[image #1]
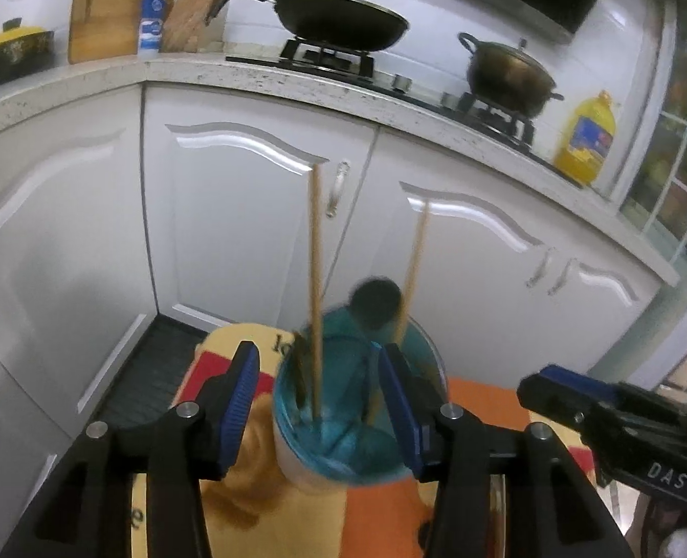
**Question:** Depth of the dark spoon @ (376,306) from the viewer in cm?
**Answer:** about 21.8 cm

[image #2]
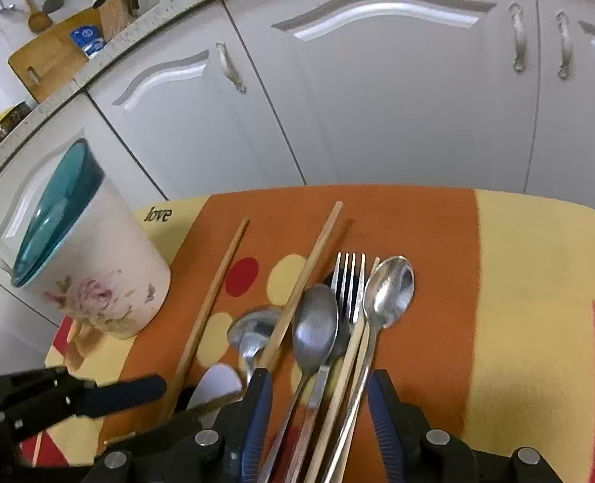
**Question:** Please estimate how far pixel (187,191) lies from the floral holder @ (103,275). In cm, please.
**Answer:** about 67.4 cm

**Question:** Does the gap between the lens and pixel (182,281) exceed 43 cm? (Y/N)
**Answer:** N

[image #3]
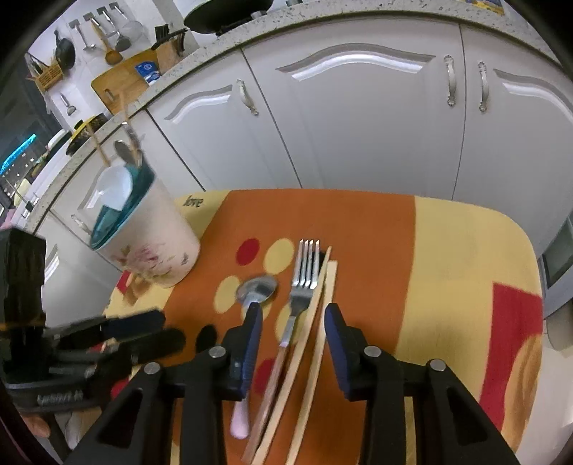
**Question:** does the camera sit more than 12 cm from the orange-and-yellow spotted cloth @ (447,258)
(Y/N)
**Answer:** Y

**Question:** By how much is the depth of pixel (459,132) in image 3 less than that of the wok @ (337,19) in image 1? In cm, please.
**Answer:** 16.5 cm

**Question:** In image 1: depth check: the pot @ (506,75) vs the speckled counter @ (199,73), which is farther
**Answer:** the pot

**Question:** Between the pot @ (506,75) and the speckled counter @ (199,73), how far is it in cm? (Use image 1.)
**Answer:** about 64.3 cm

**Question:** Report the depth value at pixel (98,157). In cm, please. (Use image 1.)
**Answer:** about 39.7 cm

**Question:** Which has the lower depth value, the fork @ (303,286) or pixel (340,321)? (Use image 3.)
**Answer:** pixel (340,321)

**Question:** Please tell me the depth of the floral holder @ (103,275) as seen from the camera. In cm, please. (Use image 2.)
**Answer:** about 19.6 cm

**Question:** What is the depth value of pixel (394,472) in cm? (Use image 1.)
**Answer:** about 16.6 cm

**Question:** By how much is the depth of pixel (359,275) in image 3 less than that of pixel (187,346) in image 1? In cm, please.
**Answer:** 64.7 cm

